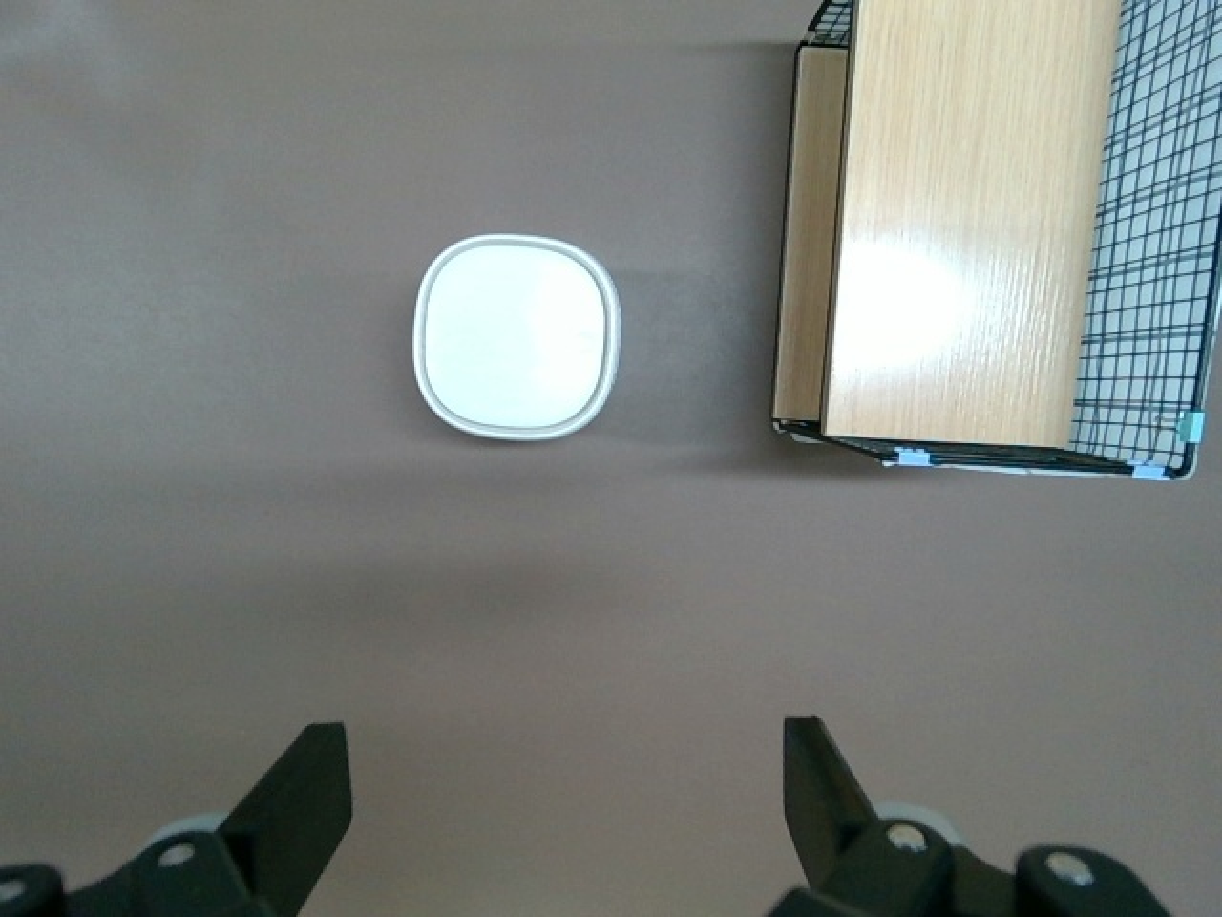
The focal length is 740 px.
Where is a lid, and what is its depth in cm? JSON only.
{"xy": [516, 344], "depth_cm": 46.9}
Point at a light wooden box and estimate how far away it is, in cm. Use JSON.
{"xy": [999, 272], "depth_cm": 44.4}
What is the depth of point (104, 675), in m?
0.633
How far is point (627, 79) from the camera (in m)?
0.583
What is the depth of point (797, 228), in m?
0.580
